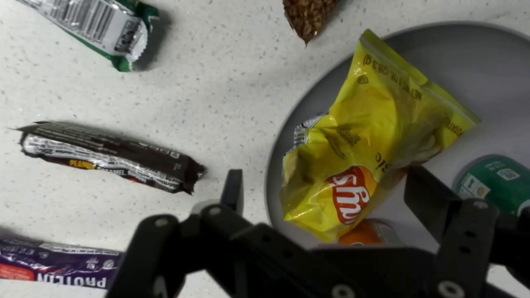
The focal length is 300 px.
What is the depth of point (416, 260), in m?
0.092
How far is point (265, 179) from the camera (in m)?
0.263
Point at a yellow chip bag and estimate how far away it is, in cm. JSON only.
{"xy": [394, 119], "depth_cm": 17.7}
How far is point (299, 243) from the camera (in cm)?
29.5
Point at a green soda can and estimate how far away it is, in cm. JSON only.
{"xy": [492, 180], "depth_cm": 24.5}
